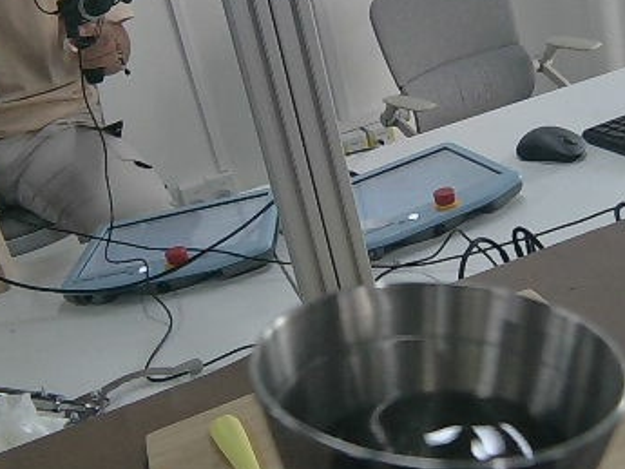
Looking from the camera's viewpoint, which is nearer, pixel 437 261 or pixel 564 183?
pixel 437 261

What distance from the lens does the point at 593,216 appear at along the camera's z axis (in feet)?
3.211

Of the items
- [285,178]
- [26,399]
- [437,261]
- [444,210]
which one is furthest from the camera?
[444,210]

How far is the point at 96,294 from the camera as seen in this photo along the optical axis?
1.155 m

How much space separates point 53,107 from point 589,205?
42.27 inches

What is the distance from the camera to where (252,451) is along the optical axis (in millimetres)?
593

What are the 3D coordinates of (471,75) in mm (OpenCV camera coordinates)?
(449, -449, 2333)

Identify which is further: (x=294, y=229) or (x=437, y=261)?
(x=437, y=261)

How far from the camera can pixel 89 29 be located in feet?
4.446

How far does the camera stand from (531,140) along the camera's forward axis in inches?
50.03

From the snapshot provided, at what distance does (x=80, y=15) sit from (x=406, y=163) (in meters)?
0.532

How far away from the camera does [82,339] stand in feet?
3.556

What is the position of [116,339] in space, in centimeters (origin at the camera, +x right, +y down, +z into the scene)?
(-24.0, 12.9, 106.2)

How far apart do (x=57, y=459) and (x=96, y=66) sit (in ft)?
3.000

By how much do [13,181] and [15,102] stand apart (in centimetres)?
15.6

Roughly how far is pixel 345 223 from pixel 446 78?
5.624 feet

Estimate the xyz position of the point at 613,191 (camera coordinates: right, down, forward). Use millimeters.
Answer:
(400, -58, 1101)

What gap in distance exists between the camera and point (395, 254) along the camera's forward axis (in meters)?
1.069

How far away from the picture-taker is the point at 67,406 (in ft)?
2.990

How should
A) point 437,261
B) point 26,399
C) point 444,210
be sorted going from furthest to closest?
point 444,210
point 437,261
point 26,399

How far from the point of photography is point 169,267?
1133mm

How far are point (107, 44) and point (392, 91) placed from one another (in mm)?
1542

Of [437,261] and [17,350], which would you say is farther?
[17,350]
